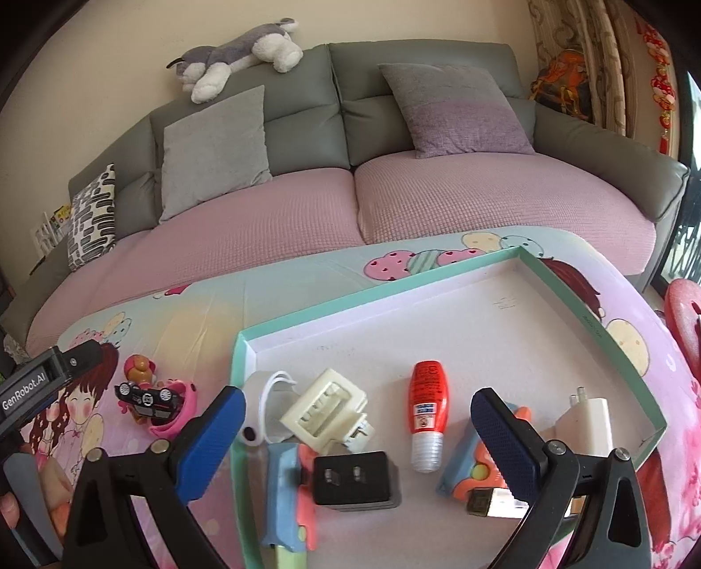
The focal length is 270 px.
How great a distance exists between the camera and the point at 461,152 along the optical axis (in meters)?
0.664

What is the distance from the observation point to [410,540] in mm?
102

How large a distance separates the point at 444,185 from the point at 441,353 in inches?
15.04

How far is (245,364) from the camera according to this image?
0.213 metres

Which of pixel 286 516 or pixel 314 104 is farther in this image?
pixel 314 104

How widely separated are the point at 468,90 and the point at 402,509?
95.0 centimetres

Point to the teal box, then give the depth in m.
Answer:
(578,310), 0.174 m

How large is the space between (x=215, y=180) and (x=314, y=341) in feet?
2.265

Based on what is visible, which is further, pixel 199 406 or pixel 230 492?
pixel 199 406

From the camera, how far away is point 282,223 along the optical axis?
1.565 ft

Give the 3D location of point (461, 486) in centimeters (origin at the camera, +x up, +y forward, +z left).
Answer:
(-10.7, 10.7, -6.0)

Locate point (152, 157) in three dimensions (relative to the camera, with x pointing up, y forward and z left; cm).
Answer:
(57.3, 85.1, 85.0)

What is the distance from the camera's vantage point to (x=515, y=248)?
239 mm

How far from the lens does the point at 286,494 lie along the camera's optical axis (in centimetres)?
10.9

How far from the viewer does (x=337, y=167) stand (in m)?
0.847

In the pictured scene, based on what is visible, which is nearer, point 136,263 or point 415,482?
point 415,482

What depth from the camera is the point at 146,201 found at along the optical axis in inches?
33.45

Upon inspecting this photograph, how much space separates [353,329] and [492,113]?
2.630 feet
